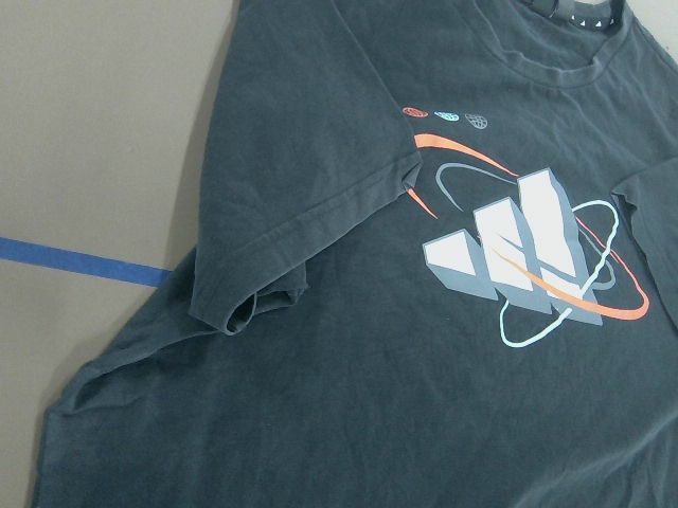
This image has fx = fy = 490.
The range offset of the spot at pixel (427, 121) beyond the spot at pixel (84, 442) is 10.3 cm.
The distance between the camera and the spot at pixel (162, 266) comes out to 26.4 cm.
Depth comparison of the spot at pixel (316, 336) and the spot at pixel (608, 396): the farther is the spot at pixel (608, 396).
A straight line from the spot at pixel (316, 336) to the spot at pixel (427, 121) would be 16.4 cm long.
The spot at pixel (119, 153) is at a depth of 26.3 cm.
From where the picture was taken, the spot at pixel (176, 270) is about 26.3 cm away.
